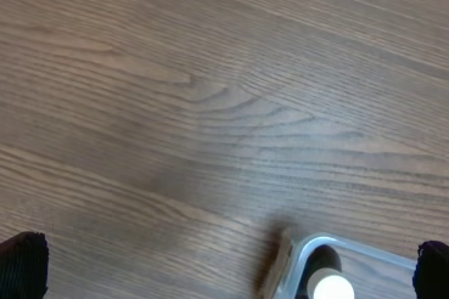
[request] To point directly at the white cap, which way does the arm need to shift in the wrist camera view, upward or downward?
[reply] down
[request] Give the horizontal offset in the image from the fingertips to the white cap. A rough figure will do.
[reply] 71 millimeters to the right
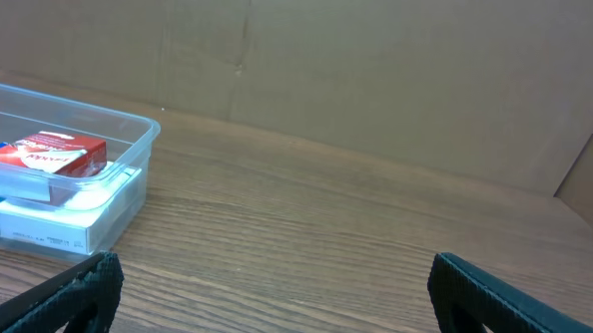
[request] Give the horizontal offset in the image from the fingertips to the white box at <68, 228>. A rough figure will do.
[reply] 172 millimeters to the left
